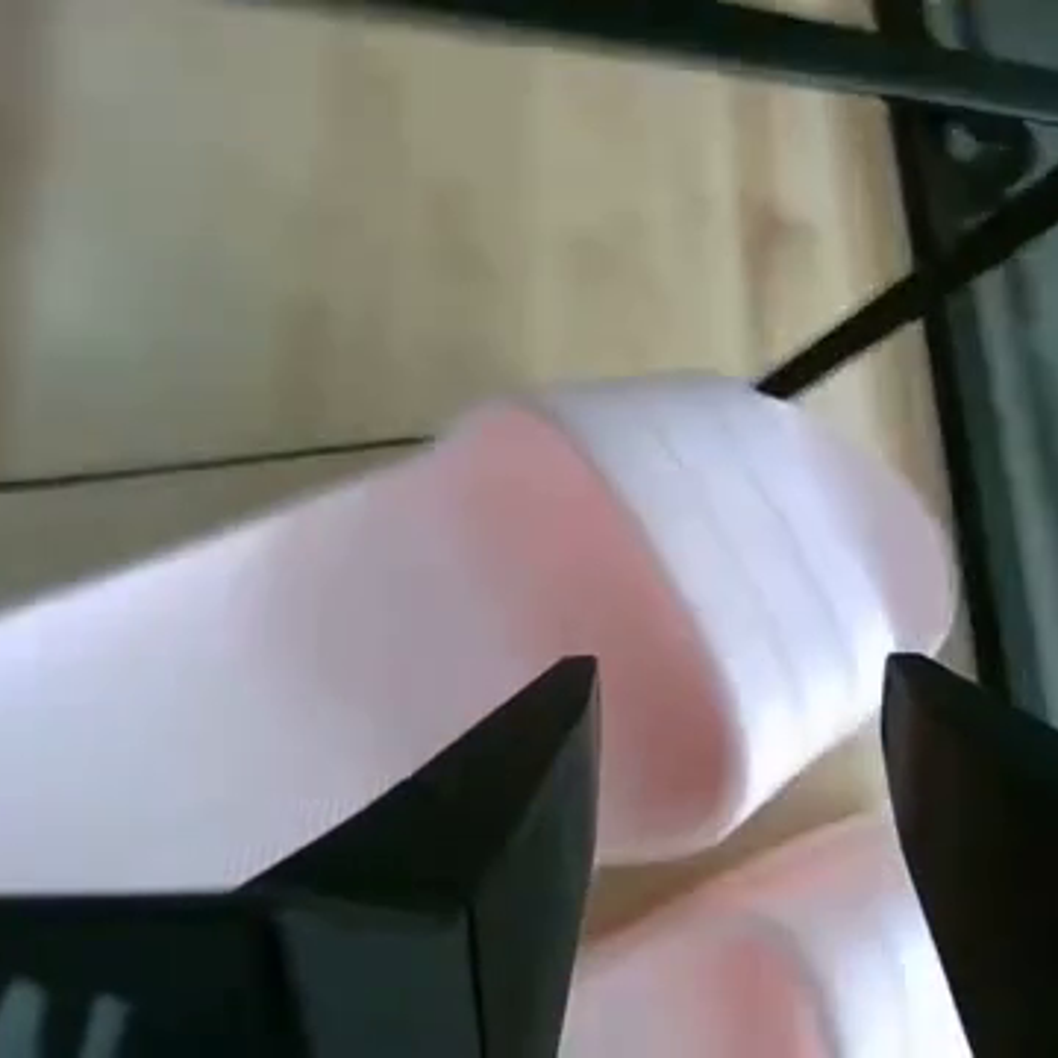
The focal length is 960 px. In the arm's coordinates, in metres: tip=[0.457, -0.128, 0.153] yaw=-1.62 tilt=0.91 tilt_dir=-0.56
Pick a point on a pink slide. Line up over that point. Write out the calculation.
Pink slide: at (133, 736)
Spot straight below the gripper: (362, 820)
Gap right in the picture: about -0.057 m
Gap up in the picture: about 0.003 m
Picture right, in the arm's axes = (cos(yaw), sin(yaw)) = (cos(-1.62), sin(-1.62)) = (-0.049, -0.999)
Picture up, in the arm's axes = (-sin(yaw), cos(yaw)) = (0.999, -0.049)
Move = gap right * picture right + gap up * picture up = -0.057 * (-0.049, -0.999) + 0.003 * (0.999, -0.049) = (0.006, 0.057) m
Target = tip + move = (0.457, -0.128) + (0.006, 0.057) = (0.463, -0.071) m
Length of the move = sqrt(0.006^2 + 0.057^2) = 0.057 m
Lined up before moving (within 0.02 m)? 0.057 >= 0.02, so no
